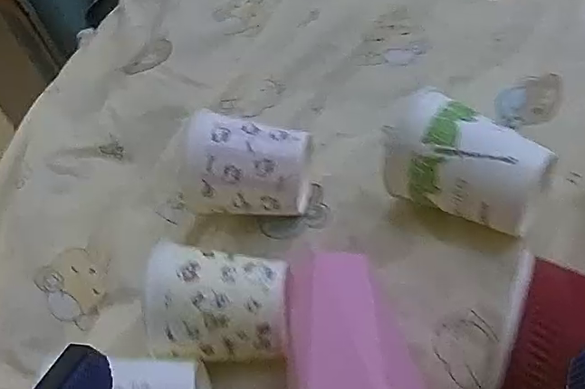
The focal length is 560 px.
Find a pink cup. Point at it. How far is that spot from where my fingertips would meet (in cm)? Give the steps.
Where the fingertips would meet: pixel (343, 345), depth ≈ 12.9 cm
Pink cup: pixel (353, 359), depth ≈ 23.5 cm
Ahead = object depth − fingertip depth = 23.5 − 12.9 = 10.6 cm
Right of the fingertips ≈ 0.5 cm
Down from the fingertips ≈ 3.6 cm
Straight-line distance = √(ahead² + right² + down²) = √(10.6² + 0.5² + 3.6²) = 11.2 cm
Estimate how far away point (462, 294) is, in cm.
29.8
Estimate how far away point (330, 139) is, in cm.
39.8
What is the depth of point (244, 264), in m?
0.286
